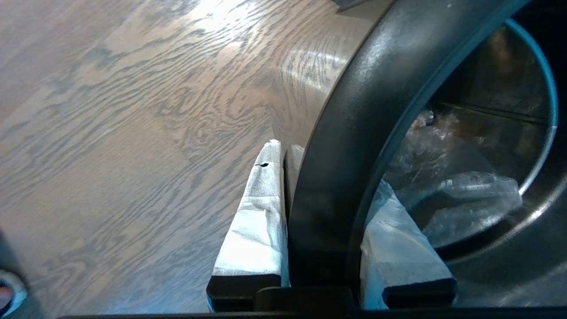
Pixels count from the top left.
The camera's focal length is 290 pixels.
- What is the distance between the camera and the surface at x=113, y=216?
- ~58.9 centimeters.
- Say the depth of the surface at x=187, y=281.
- ~63.1 centimeters.
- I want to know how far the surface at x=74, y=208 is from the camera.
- ~58.6 centimeters.
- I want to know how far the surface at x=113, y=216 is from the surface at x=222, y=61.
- ~38.8 centimeters.
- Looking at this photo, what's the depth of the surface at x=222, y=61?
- ~48.8 centimeters.
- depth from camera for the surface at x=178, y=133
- ~52.9 centimeters.
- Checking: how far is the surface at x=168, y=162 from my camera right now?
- ~54.8 centimeters.
